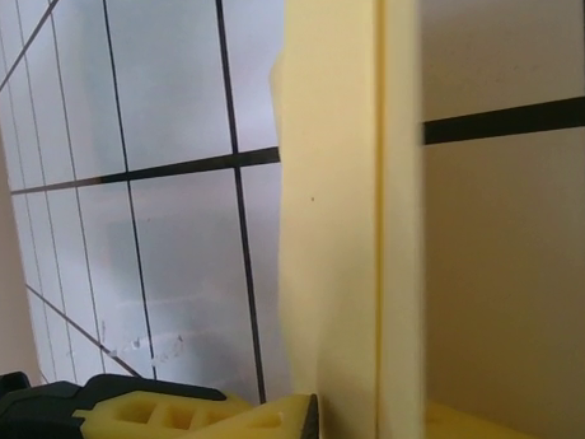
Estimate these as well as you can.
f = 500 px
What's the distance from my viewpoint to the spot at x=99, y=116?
25.0cm

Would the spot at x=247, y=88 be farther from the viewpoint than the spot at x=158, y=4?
No

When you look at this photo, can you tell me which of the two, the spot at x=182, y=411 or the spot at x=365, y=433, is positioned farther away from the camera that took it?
The spot at x=182, y=411

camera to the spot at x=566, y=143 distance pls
6.7cm

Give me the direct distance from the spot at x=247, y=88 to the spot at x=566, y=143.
8.8cm

